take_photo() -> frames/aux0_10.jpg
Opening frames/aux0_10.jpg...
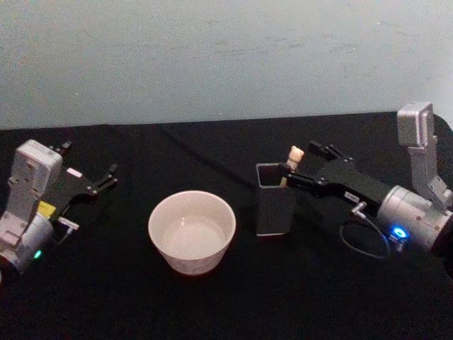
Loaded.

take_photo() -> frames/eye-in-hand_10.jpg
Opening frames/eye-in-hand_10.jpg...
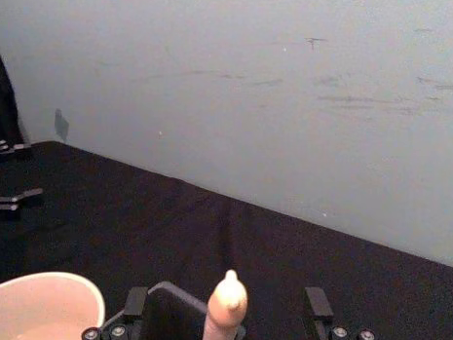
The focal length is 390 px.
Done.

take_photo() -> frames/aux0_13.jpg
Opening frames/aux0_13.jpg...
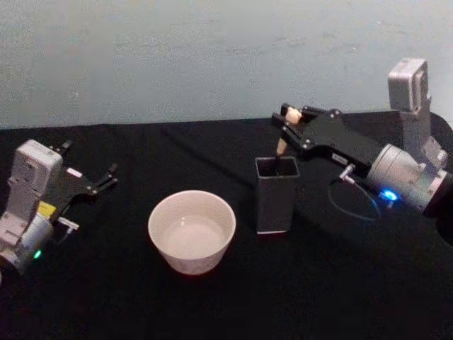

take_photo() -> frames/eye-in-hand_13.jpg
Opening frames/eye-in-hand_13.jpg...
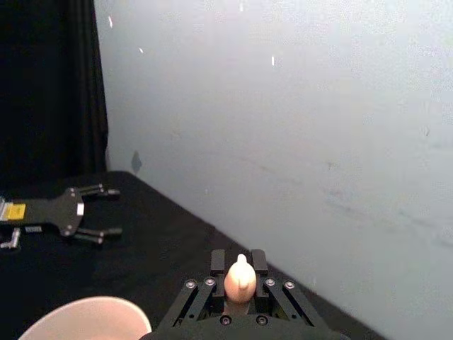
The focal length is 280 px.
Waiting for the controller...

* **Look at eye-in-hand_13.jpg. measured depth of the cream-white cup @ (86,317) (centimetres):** 32.1
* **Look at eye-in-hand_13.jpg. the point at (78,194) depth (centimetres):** 41.5
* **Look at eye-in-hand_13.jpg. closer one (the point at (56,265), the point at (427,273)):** point at (427,273)
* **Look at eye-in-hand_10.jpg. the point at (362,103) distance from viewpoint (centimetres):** 39.5
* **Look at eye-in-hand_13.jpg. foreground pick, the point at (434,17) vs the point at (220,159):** point at (434,17)
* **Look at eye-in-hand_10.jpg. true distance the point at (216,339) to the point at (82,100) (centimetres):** 66.5
